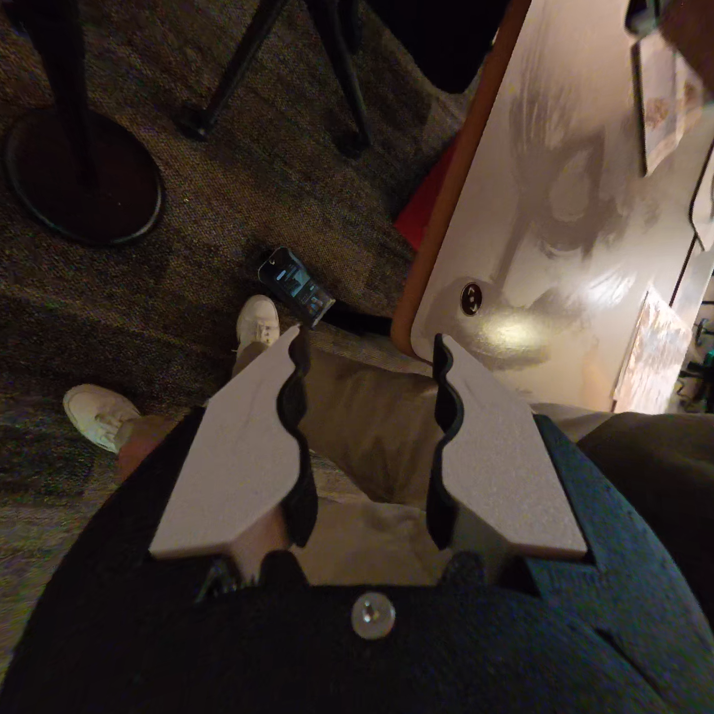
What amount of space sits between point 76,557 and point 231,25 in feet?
3.621

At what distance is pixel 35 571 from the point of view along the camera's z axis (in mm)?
813

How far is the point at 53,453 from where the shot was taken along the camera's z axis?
2.610 feet

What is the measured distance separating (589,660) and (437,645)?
0.019 meters

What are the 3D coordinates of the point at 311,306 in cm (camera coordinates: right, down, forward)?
(-11.8, -13.4, 100.0)

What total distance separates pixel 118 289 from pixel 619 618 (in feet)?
3.113

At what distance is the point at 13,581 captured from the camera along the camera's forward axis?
2.608 ft

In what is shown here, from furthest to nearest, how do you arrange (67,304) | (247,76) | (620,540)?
1. (247,76)
2. (67,304)
3. (620,540)

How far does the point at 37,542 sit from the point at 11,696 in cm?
105.2

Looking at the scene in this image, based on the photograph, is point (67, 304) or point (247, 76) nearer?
point (67, 304)

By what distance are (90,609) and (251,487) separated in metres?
0.028

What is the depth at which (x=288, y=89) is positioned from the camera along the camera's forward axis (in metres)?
0.919

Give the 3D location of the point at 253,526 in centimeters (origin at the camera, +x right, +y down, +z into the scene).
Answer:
(-1.8, 3.1, 6.5)

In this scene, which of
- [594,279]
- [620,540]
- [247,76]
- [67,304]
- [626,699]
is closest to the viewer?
[626,699]

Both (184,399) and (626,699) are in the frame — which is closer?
(626,699)

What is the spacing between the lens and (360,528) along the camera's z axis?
26.1 centimetres

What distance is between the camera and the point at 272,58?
0.890 metres

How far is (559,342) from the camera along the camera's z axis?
476 mm

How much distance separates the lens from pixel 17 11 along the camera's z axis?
265 millimetres

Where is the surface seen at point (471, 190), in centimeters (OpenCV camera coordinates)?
(11.1, -15.7, 34.2)

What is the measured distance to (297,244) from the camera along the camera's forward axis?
3.269 feet

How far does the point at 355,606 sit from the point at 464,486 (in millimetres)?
32

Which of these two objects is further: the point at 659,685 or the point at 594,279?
the point at 594,279
